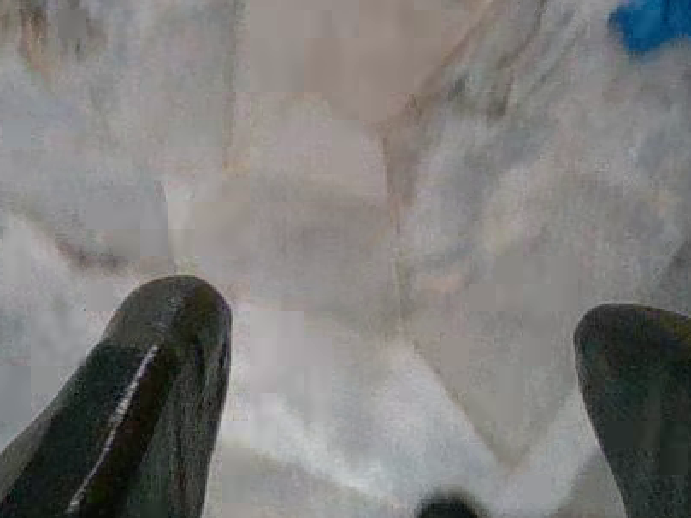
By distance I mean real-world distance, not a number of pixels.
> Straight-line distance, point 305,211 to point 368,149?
8.9 centimeters
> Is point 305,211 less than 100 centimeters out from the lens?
yep
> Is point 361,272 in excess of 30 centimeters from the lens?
yep
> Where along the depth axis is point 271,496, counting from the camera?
65.4 centimeters
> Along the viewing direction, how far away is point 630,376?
8.7 centimeters
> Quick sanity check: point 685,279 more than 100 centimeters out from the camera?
nope
